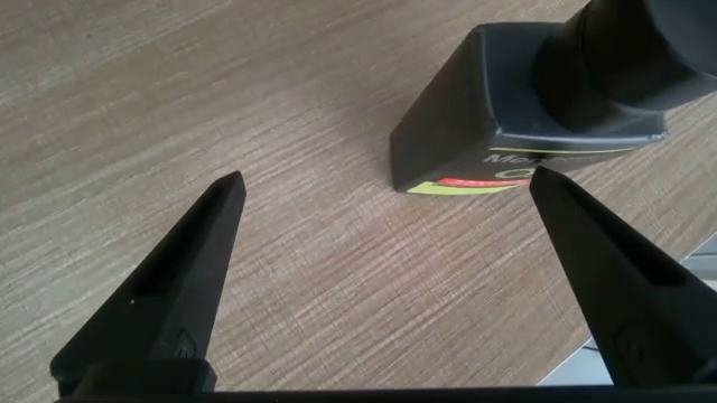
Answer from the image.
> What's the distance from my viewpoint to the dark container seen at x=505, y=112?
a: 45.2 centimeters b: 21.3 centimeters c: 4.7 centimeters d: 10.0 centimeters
d
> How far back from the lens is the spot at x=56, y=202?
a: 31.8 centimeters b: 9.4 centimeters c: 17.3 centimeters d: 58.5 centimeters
c
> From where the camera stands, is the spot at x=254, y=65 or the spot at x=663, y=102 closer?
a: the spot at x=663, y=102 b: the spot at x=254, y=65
a
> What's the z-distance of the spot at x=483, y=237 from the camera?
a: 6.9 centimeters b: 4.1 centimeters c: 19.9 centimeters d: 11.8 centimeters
c
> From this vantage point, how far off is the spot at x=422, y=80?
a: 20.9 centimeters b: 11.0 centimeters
a
